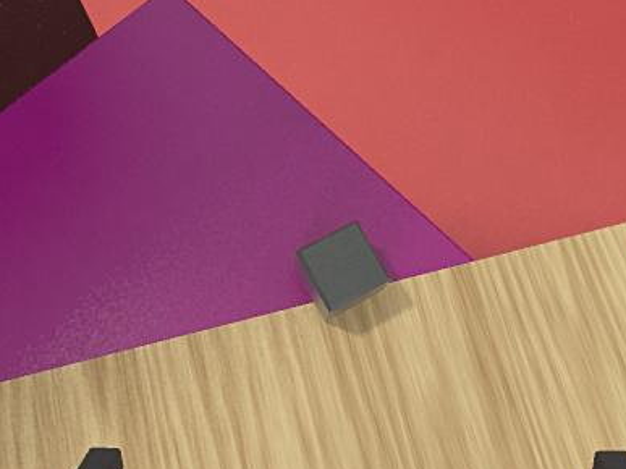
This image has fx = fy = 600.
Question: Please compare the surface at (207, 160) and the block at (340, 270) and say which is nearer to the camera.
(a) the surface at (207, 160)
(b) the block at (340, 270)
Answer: b

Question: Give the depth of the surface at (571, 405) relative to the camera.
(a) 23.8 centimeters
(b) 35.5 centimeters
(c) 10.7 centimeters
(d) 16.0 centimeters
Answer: a

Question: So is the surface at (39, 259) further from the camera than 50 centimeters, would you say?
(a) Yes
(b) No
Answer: b

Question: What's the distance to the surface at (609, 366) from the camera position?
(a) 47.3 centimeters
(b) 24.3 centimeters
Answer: b

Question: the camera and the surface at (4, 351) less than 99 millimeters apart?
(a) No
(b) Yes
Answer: a

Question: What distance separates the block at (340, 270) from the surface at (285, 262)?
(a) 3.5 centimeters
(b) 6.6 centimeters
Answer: a

